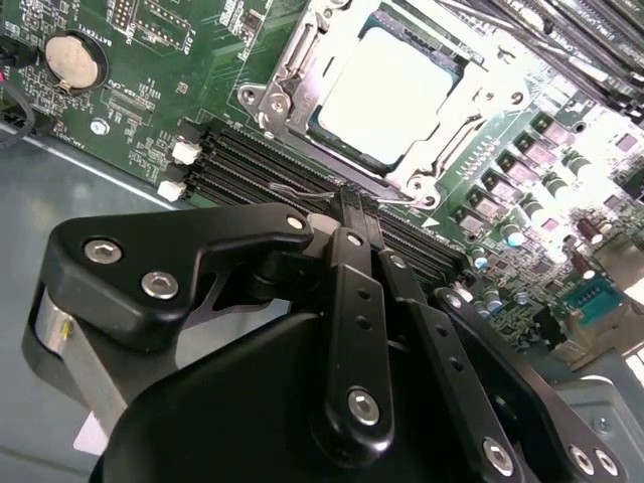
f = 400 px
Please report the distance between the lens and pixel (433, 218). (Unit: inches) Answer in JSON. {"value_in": 7.7}
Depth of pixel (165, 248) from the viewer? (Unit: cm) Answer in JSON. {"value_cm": 8.1}
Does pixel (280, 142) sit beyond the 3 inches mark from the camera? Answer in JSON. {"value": true}
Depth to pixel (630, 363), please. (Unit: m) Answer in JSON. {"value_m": 0.187}
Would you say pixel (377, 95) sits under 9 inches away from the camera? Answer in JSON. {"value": true}
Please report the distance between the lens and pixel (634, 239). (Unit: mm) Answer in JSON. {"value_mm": 190}
